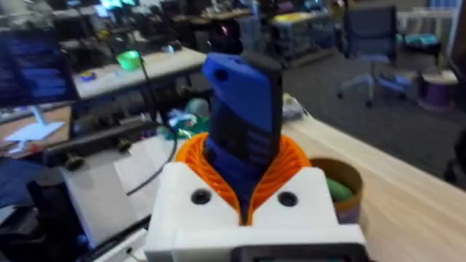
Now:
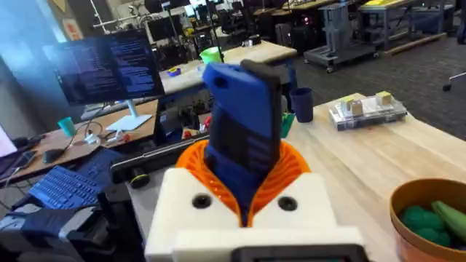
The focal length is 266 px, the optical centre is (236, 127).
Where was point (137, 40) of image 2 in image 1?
[44, 39]
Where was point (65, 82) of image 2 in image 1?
out of view
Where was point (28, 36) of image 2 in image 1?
out of view
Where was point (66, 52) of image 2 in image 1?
out of view
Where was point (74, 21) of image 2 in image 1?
out of view
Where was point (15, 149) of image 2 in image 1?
out of view
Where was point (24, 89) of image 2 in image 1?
out of view
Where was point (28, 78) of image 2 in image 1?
out of view
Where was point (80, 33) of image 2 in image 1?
out of view
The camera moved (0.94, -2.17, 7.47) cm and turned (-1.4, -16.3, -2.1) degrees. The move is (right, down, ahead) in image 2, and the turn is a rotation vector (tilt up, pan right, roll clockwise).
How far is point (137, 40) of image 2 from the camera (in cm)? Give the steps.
Match in image 1: (44, 39)
Lens distortion: small
Corrected for the turn = (44, 39) rotated by (1.4, 16.3, 2.1) degrees = (144, 40)
Parallax in x = 144 - 137 = 7 px, too small to triangulate
Estimated depth ≈ 136.9 cm
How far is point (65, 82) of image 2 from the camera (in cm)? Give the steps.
Match in image 1: out of view, so can't triangulate
Estimated depth ≈ 154.6 cm
